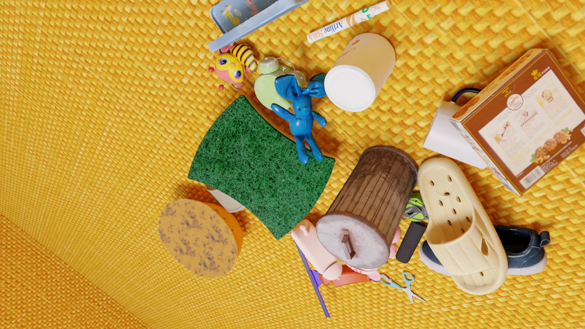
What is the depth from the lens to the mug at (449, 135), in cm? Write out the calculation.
Edges: (473, 87), (473, 166)
Physical size across the line of sight ≈ 12.2 cm
Apparent size = 166 − 87 = 79 px
Focal length ≈ 420 px
Depth = focal length × physical size ÷ apparent size = 420 × 12.2 ÷ 79 = 64.9 cm
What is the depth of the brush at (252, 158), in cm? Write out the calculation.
Edges: (207, 130), (313, 205)
Physical size across the line of sight ≈ 26.1 cm
Apparent size = √((313 − 207)² + (205 − 130)²) = 130 px
Depth = focal length × physical size ÷ apparent size = 420 × 26.1 ÷ 130 = 84.3 cm
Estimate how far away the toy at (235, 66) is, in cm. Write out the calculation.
Edges: (247, 45), (223, 80)
Physical size across the line of sight ≈ 8.1 cm
Apparent size = √((247 − 223)² + (80 − 45)²) = 42 px
Depth = focal length × physical size ÷ apparent size = 420 × 8.1 ÷ 42 = 81.0 cm
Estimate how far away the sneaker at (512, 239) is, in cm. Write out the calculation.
Edges: (418, 250), (545, 250)
Physical size across the line of sight ≈ 23.9 cm
Apparent size = 545 − 418 = 127 px
Depth = focal length × physical size ÷ apparent size = 420 × 23.9 ÷ 127 = 79.0 cm
